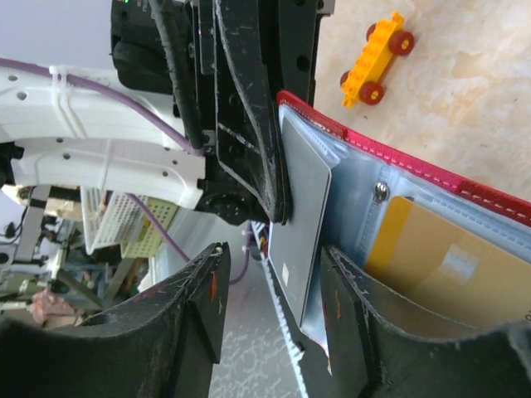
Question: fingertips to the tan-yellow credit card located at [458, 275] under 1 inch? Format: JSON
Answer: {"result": false}

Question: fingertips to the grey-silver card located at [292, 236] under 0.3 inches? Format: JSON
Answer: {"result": false}

